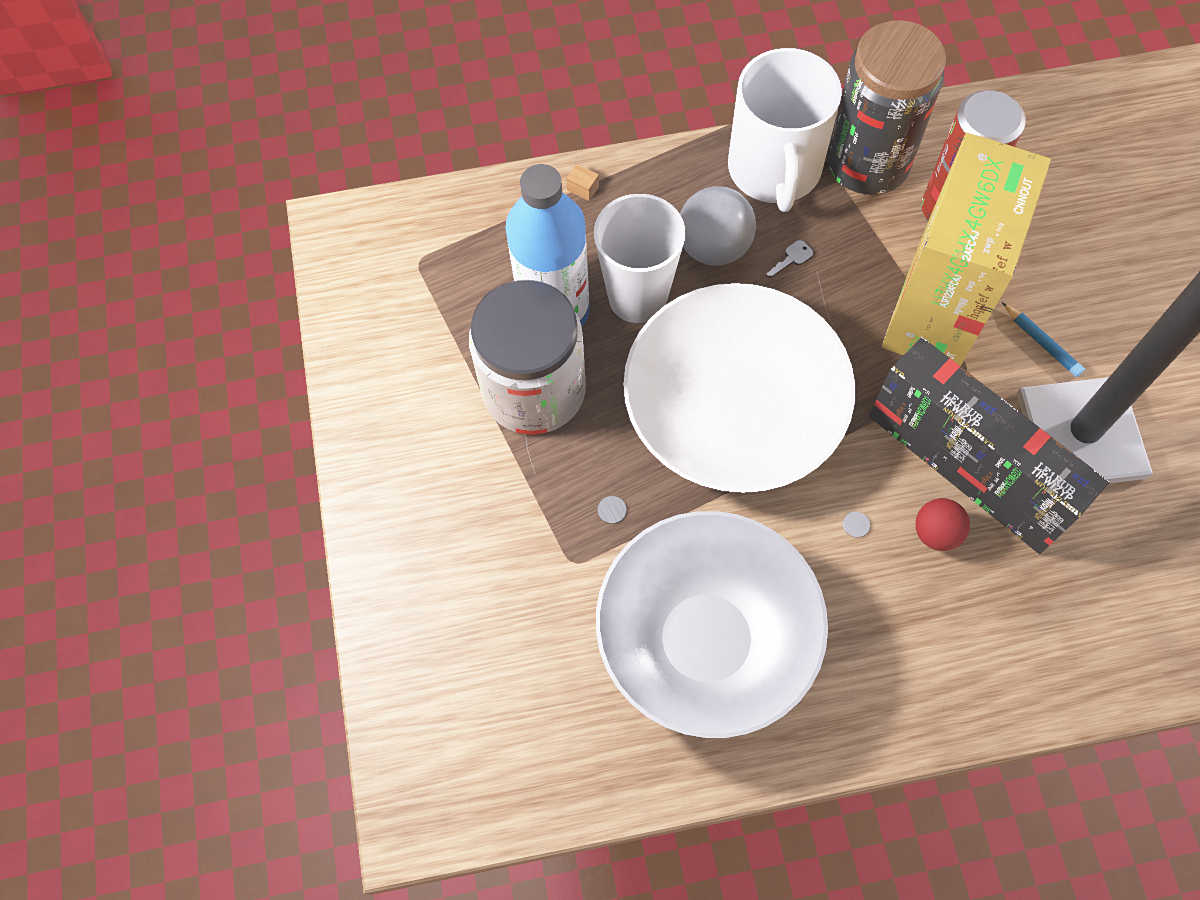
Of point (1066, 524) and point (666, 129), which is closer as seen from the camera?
point (1066, 524)

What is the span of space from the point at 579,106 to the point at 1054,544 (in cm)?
133.6

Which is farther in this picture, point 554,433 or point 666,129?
point 666,129

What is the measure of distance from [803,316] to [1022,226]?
0.186 meters

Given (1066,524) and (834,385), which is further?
(834,385)

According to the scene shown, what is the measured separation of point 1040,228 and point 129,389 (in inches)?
53.99

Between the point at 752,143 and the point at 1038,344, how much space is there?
0.971 ft

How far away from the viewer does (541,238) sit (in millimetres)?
894

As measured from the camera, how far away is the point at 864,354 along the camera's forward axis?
40.00 inches

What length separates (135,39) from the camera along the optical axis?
211.5cm

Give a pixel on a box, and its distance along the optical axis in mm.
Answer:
(985, 446), 889 mm

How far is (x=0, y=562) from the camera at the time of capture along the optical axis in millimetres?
1750

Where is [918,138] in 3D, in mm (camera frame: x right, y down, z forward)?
(269, -263, 1013)

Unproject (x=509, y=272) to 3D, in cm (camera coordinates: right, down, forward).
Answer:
(-7.9, -15.5, 105.2)

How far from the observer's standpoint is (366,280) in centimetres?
105.3

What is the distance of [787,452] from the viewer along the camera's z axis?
97.0 centimetres

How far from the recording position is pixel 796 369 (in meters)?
0.998

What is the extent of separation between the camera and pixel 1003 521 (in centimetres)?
95.0
